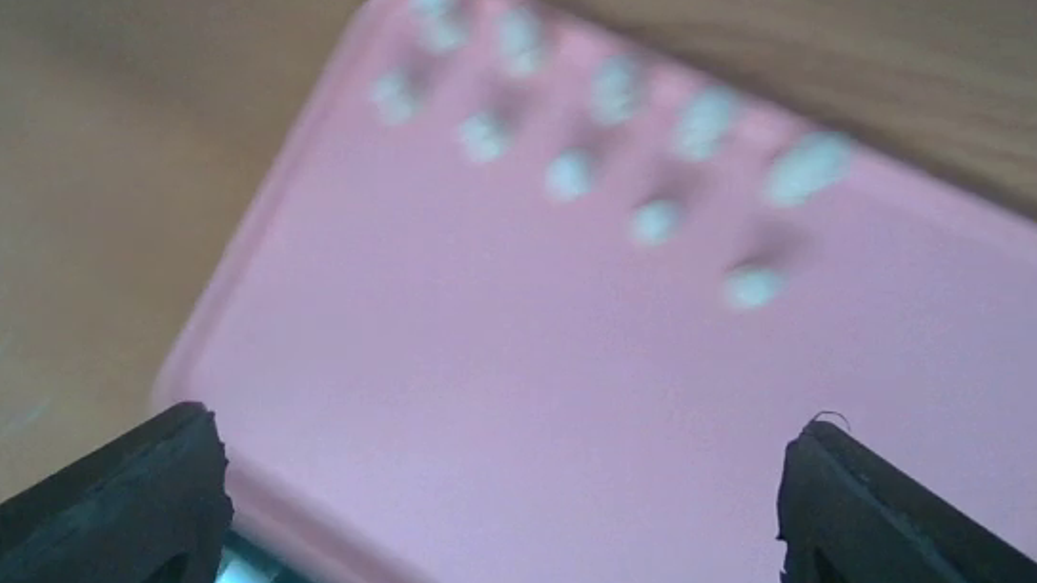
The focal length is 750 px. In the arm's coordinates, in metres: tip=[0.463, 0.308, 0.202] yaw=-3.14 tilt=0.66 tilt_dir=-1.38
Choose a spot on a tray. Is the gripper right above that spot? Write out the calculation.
Tray: pixel (462, 383)
Spot straight below the gripper: (585, 384)
Offset right in the image ≈ -0.045 m
Offset up in the image ≈ 0.000 m
Image right, in the arm's axes = (cos(yaw), sin(yaw)) = (cos(-3.14), sin(-3.14)) = (-1.000, -0.002)
Image up, in the arm's axes = (-sin(yaw), cos(yaw)) = (0.002, -1.000)
Move = offset right × image right + offset up × image up = -0.045 × (-1.000, -0.002) + 0.000 × (0.002, -1.000) = (0.045, 0.000) m
Goal = tip + move = (0.463, 0.308) + (0.045, 0.000) = (0.508, 0.308) m
Distance to move = √(0.045² + 0.000²) = 0.045 m
Lined up (within 0.02 m)? 0.045 ≥ 0.02, so no
